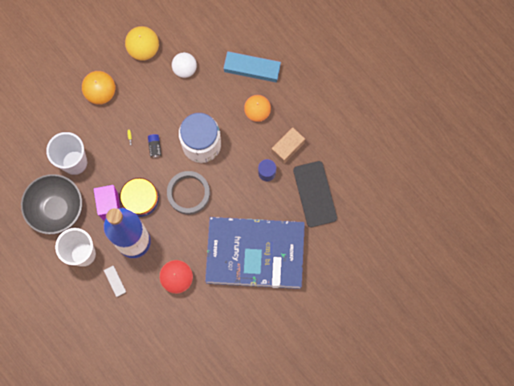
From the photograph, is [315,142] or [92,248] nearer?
[92,248]

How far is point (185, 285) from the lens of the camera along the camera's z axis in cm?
203.2

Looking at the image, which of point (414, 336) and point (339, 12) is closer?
point (414, 336)

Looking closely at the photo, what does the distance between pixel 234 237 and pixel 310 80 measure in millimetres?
419

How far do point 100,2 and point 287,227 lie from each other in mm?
709

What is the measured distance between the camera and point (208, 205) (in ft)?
6.97

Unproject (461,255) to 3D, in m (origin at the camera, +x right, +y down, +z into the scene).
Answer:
(0.459, 0.140, 2.099)

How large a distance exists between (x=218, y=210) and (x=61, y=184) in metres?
0.36

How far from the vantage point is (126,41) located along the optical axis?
84.73 inches

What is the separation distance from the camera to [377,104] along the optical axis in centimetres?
217.6

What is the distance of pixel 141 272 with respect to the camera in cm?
209.0

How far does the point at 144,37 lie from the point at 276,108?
34.3 centimetres

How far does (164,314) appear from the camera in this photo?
2070 mm

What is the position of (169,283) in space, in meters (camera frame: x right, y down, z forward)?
(-0.189, 0.196, 2.023)

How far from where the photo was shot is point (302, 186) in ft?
6.97

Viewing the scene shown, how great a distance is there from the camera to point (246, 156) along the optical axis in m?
2.15

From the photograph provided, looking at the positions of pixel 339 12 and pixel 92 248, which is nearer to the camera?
pixel 92 248
